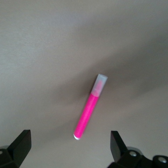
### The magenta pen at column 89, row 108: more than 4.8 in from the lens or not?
Yes

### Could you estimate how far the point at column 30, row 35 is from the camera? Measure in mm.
202 mm

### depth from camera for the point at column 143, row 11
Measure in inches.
7.7 in

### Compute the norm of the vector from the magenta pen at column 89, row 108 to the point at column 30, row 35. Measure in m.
0.151 m

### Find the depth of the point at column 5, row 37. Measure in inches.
8.0 in

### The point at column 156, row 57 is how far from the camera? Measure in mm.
219 mm

